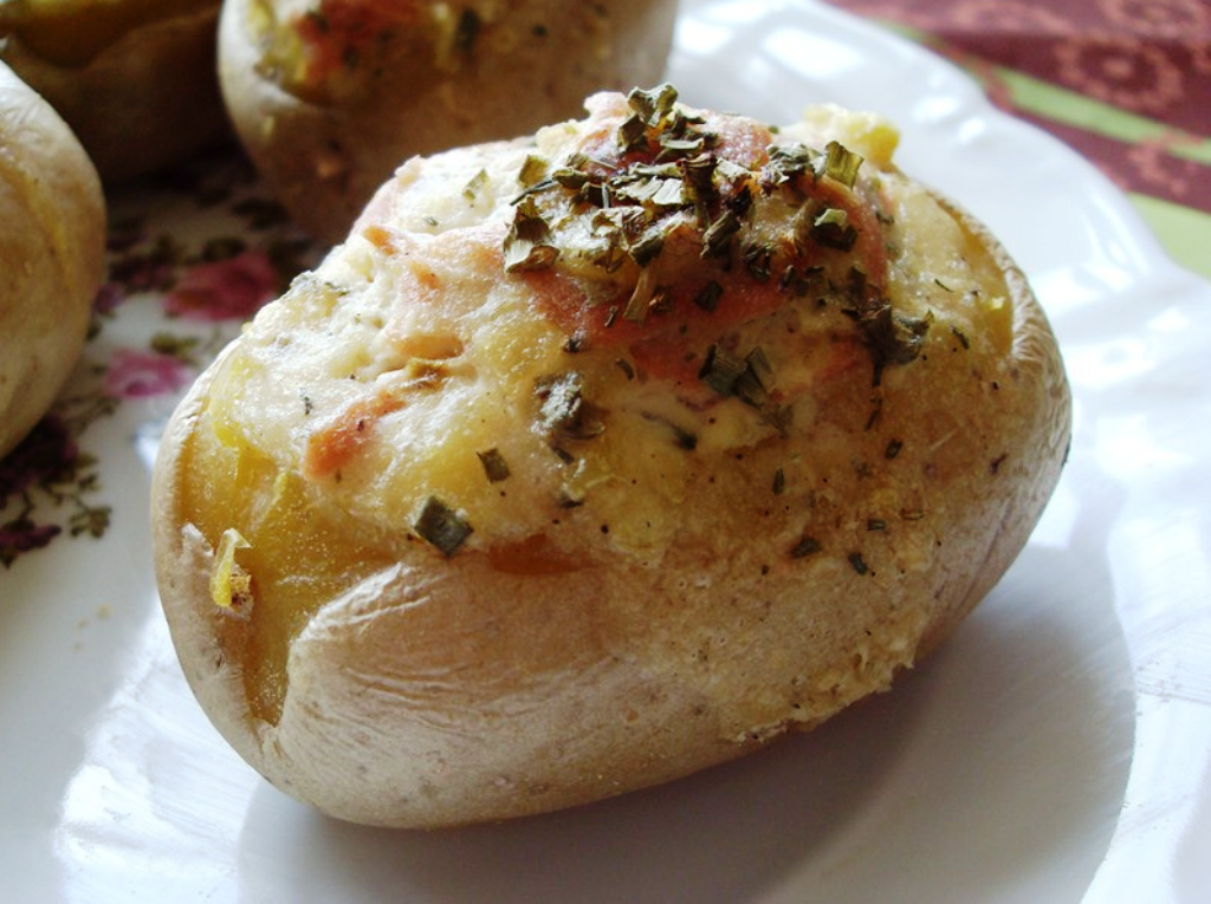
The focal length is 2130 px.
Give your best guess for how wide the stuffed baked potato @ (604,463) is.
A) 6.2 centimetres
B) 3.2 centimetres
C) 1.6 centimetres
A

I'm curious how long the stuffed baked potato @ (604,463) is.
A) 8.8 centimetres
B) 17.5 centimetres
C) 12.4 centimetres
A

